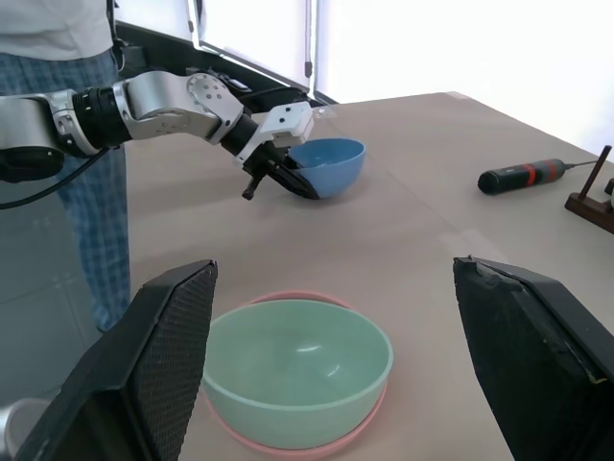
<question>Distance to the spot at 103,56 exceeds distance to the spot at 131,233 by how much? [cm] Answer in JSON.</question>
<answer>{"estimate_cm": 37.8}</answer>
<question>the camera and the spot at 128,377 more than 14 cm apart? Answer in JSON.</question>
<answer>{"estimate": false}</answer>
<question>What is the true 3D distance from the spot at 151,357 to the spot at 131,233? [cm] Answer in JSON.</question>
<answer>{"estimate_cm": 42.6}</answer>
